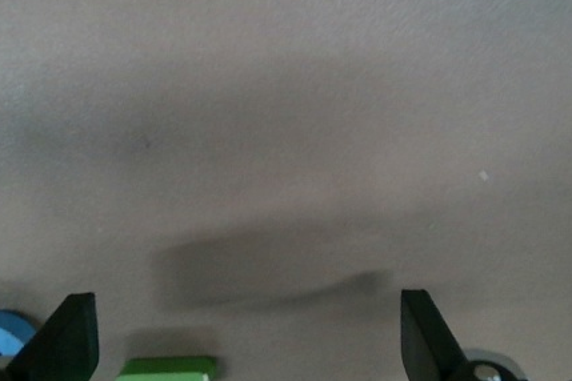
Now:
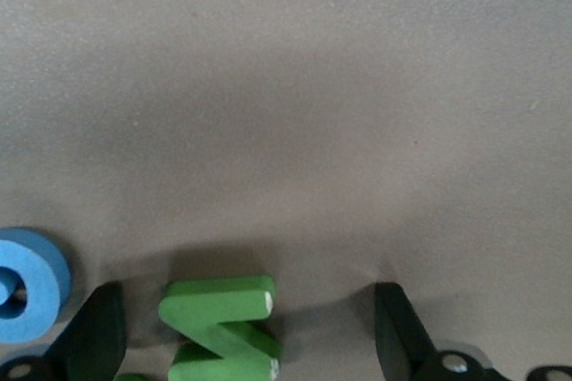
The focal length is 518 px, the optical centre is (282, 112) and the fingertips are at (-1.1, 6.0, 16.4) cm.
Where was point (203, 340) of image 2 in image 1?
out of view
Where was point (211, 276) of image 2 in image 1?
[161, 356]
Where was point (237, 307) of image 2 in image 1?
out of view
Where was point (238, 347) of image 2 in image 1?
out of view
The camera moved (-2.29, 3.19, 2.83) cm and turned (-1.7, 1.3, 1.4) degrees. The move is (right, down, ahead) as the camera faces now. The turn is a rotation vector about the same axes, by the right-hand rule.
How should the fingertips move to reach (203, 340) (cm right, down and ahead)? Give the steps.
In image 1: out of view, so can't triangulate
Depth by eye ≈ 14.4 cm
Right of the camera = (x − centre x) × depth / focal length = (203 − 282) × 14.4 / 518 = -2.2 cm
Down from the camera = (y − centre y) × depth / focal length = (340 − 112) × 14.4 / 518 = 6.3 cm
Offset = (right, down, depth) − fingertips = (-2.2, 6.3, 14.4) − (-1.1, 6.0, 16.4) = (-1.1, 0.3, -2.0) cm
Between the fingers? yes
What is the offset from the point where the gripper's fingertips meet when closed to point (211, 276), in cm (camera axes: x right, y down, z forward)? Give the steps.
In image 1: (161, 356)
Lens distortion: small
Without the rotation = (161, 356) rotated by (1.7, -1.3, -1.4) degrees = (156, 342)
Shift in y = 342 − 276 = 66 px
Pixels from centre = 342 − 112 = 230 px
Depth = (focal length × move down − pixels from centre × move ahead) / shift = (518 × 3.19 − 230 × 2.83) / 66 = (1652.42 − 650.9) / 66 = 1001.52 / 66 = 15.2 cm
Right of the camera = (x − centre x) × depth / focal length = (211 − 282) × 15.2 / 518 = -2.1 cm
Down from the camera = (y − centre y) × depth / focal length = (276 − 112) × 15.2 / 518 = 4.8 cm
Offset = (right, down, depth) − fingertips = (-2.1, 4.8, 15.2) − (-1.1, 6.0, 16.4) = (-1.0, -1.2, -1.2) cm
Between the fingers? maybe
